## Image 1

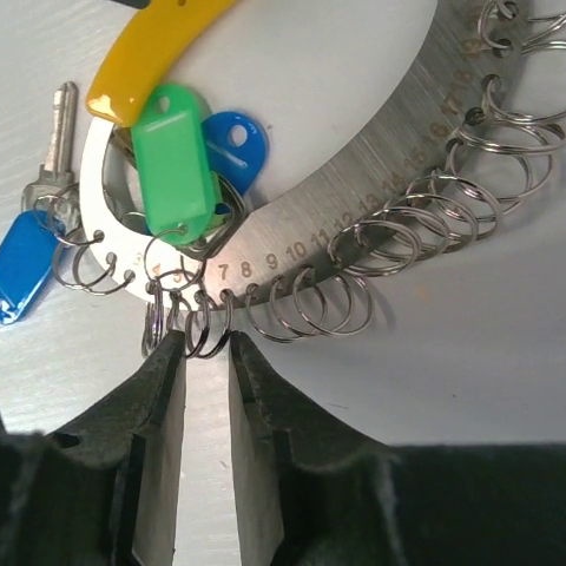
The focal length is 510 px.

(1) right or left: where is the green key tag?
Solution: left
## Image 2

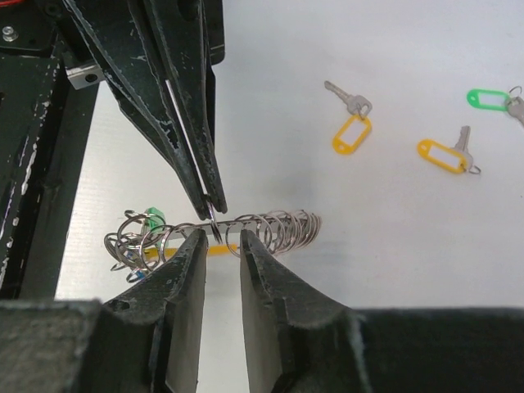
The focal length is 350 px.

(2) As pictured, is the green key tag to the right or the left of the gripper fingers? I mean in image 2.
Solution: right
